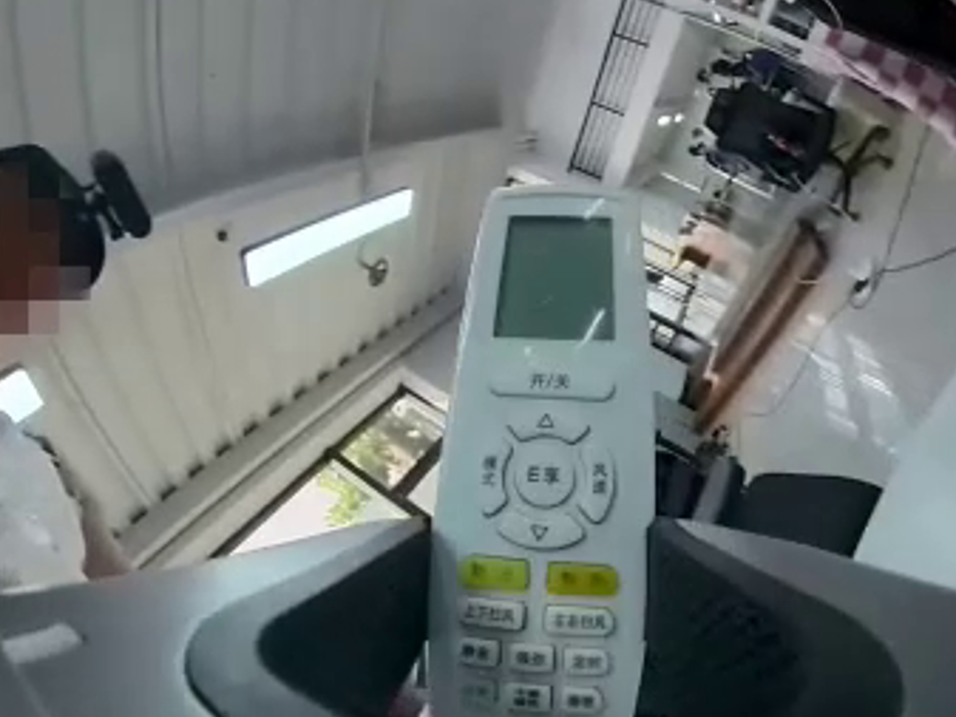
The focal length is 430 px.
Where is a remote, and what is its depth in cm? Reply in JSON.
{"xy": [537, 602], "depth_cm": 8.3}
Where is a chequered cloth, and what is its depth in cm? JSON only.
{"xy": [909, 83], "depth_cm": 95.8}
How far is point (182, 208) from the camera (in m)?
1.529
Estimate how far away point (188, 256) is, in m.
1.778
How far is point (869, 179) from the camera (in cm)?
224.4
